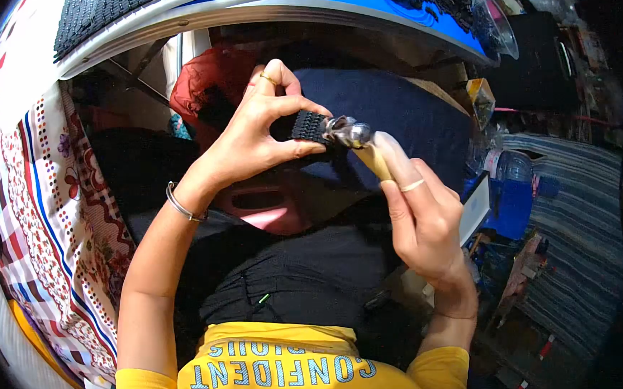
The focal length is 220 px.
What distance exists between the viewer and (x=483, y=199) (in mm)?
798

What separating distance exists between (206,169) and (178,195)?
4.5cm

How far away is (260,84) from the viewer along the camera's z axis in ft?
0.601

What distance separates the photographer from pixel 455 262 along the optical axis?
0.179 meters

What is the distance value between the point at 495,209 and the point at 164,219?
48.80 inches

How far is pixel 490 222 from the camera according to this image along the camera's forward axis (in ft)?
2.669

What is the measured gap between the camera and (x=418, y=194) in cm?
14.4

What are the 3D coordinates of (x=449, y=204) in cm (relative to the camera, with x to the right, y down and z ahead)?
(10.4, 0.8, 14.3)

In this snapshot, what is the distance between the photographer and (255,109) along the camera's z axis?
0.576 feet

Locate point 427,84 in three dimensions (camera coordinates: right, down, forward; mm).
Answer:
(169, -156, 258)

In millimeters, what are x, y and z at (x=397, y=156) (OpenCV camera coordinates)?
(63, -28, 152)

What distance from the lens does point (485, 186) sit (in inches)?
30.60

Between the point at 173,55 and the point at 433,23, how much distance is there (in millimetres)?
756

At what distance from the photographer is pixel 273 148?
0.634 ft

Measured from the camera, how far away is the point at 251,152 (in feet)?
0.619
